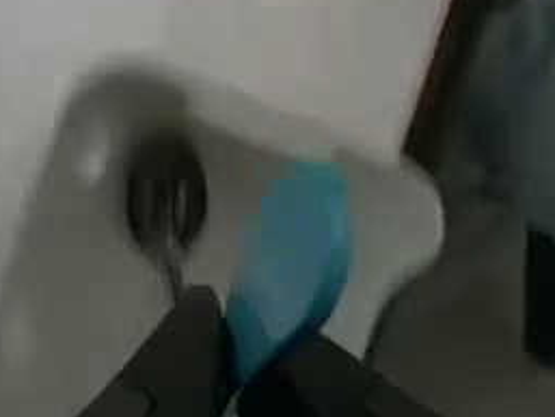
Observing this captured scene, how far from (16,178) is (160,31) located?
90mm

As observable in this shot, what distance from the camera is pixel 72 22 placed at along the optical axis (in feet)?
0.943

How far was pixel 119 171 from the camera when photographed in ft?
0.973

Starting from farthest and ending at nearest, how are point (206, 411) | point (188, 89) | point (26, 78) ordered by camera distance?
point (188, 89), point (26, 78), point (206, 411)

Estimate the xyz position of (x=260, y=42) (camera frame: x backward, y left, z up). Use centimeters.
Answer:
(-31.9, 0.9, 7.5)

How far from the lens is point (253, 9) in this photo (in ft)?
1.039

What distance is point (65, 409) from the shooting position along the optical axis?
11.52 inches

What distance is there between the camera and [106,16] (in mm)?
293

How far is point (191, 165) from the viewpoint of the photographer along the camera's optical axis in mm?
304

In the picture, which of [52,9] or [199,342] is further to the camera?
[52,9]

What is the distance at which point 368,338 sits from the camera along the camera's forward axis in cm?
33.0

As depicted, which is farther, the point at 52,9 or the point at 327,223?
the point at 52,9

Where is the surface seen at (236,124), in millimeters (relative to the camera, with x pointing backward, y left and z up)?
(-315, 20, 38)

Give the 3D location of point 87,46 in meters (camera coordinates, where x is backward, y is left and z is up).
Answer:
(-0.290, 0.082, 0.070)

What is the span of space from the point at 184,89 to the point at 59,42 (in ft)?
0.190

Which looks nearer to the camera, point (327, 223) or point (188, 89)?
point (327, 223)

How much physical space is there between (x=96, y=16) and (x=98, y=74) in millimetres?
25

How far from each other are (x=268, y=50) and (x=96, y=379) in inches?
6.51

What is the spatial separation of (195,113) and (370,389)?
0.810ft

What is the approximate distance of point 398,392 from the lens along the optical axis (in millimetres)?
74

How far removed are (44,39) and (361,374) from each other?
0.817 feet

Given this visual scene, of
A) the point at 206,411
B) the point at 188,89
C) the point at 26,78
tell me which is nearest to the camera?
the point at 206,411

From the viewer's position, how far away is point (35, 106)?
0.283m
